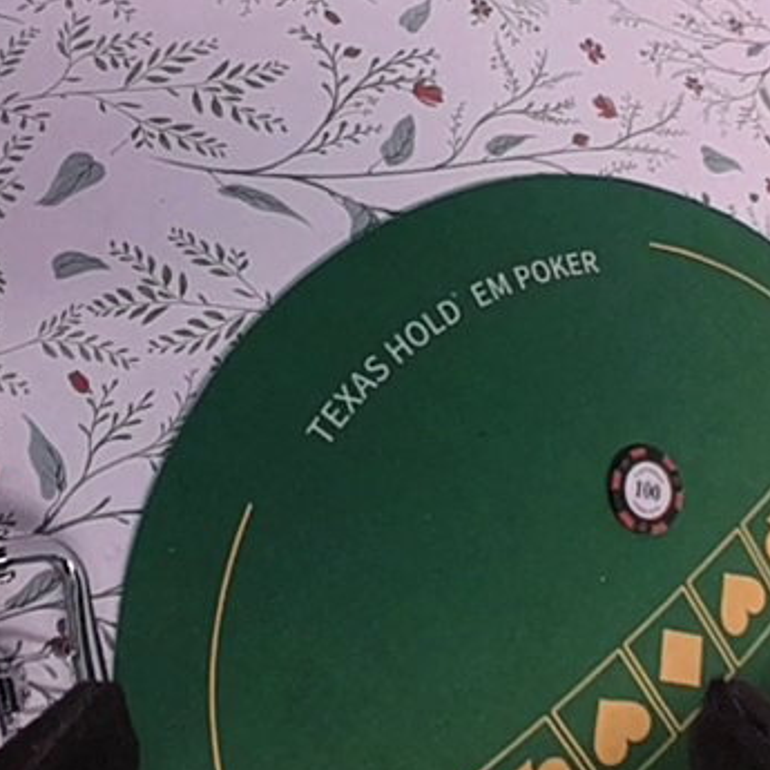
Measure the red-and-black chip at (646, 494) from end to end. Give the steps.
True size ≈ 4.1 cm
Opposite edges: (646, 445), (646, 534)
Apparent size = 534 - 445 = 89 px
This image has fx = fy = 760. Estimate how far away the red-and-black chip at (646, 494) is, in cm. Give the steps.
Distance from the camera = focal length * true size / apparent size = 760 * 4.1 / 89 = 35.0 cm
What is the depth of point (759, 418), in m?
0.370
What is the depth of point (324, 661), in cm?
26.9
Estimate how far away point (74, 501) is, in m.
0.259
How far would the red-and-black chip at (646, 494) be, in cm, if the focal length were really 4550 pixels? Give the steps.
Distance from the camera = focal length * true size / apparent size = 4550 * 4.1 / 89 = 209.6 cm
